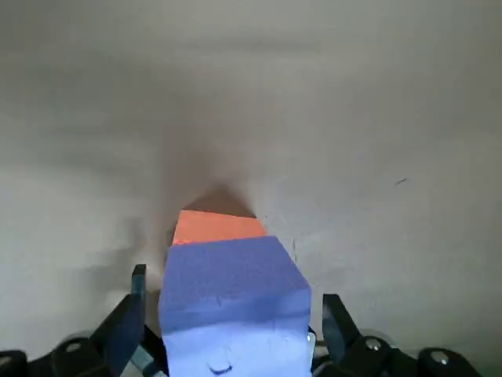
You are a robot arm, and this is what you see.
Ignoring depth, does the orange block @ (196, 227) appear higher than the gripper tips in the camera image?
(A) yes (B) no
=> (A)
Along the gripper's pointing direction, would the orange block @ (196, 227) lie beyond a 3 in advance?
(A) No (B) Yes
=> (A)
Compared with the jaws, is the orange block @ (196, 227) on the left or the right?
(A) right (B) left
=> (B)
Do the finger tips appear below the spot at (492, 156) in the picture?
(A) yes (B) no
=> (A)
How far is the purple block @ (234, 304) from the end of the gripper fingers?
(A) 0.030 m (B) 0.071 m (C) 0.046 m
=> (C)
